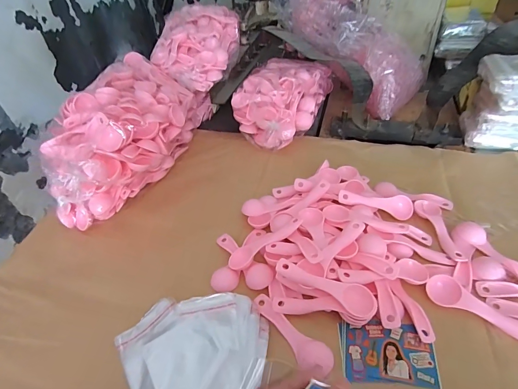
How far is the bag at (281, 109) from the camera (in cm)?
68.8
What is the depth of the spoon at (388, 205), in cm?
46.8
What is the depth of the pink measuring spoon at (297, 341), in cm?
35.6
